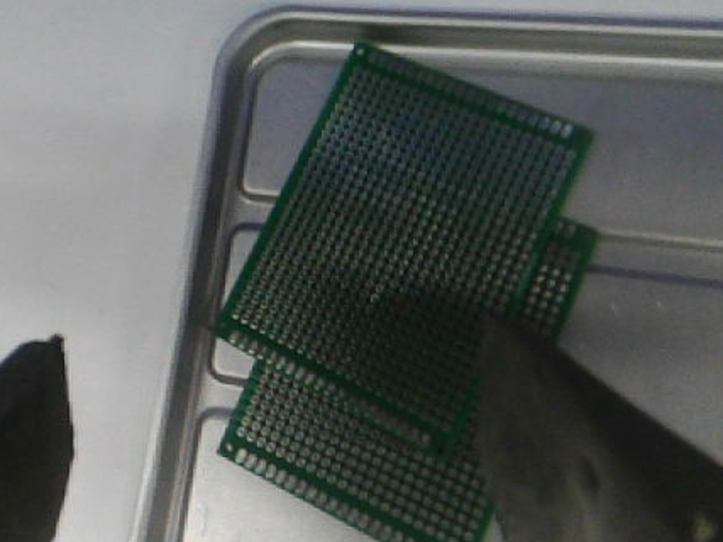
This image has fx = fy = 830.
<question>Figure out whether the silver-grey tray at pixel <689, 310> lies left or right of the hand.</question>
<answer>Right for the silver-grey tray at pixel <689, 310>.</answer>
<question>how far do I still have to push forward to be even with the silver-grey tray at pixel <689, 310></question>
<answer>55 millimetres forward.</answer>
